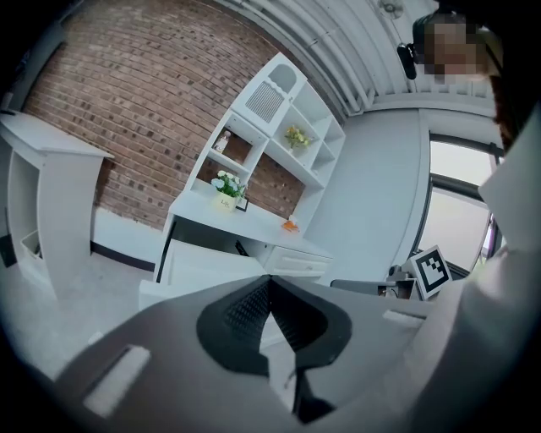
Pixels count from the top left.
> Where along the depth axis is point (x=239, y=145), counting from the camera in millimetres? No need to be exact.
approx. 918 mm
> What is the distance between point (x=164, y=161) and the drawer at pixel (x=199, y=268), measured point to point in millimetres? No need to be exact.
approx. 818 mm
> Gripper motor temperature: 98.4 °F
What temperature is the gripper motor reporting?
The gripper motor is reporting 98.4 °F.
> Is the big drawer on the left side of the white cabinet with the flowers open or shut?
Open
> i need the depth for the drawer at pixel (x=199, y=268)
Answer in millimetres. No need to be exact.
approx. 314 mm
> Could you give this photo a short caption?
Gripper facing a white hutch by a brick wall
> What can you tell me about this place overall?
This is a wide, fisheye view of a room with a brick-patterned wall, a pale plain wall and windows on the right. A white cabinet with open shelves holds flowers and small ornaments, and another white piece of furniture stands on the left. A dark gripper fills the bottom of the view, and a person with a blurred face is partly visible at the top right.
